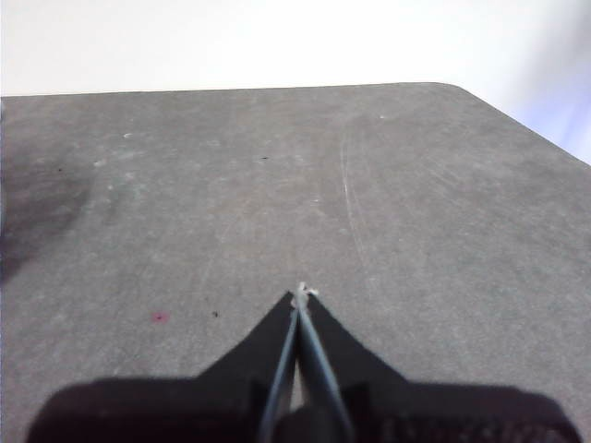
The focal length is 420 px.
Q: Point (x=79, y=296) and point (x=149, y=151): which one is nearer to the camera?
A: point (x=79, y=296)
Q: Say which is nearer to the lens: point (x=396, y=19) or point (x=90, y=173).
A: point (x=90, y=173)
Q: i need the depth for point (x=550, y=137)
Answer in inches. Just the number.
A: 34.2
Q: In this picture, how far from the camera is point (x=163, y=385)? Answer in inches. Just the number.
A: 2.2
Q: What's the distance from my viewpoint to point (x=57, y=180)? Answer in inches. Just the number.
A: 17.1
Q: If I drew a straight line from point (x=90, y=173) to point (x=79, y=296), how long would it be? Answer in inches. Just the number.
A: 7.7
